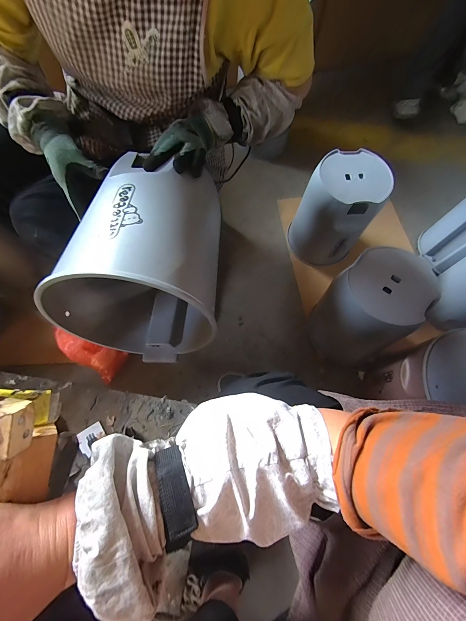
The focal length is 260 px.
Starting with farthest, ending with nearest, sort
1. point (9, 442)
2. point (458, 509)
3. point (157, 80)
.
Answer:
1. point (157, 80)
2. point (9, 442)
3. point (458, 509)

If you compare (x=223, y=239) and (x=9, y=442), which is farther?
(x=223, y=239)

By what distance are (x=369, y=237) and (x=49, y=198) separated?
130.9 centimetres

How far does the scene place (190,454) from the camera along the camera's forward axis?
0.753 feet

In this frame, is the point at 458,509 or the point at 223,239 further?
the point at 223,239

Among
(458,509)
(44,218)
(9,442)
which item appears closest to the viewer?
(458,509)

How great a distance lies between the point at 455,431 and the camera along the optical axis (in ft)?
0.612

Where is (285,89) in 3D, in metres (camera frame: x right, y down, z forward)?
(0.104, -0.435, 0.512)

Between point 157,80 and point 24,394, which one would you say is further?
point 157,80

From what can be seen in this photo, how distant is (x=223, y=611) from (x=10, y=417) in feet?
1.754

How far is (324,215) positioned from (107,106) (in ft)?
2.063

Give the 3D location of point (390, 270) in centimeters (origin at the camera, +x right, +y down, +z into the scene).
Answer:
(39.8, -10.0, 65.6)

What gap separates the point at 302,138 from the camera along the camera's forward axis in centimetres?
177.7

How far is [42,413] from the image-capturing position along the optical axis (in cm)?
22.6

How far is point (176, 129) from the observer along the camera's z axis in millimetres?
468

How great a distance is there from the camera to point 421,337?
0.871m

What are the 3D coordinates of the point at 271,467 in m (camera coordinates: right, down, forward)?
(0.031, 0.128, 0.212)

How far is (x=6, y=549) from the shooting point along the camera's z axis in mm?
161

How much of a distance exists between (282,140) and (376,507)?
147.6 cm

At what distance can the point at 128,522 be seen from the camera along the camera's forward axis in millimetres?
183

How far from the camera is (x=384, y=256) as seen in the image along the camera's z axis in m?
0.663

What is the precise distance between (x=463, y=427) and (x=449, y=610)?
0.121 meters

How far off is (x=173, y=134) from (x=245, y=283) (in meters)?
0.617
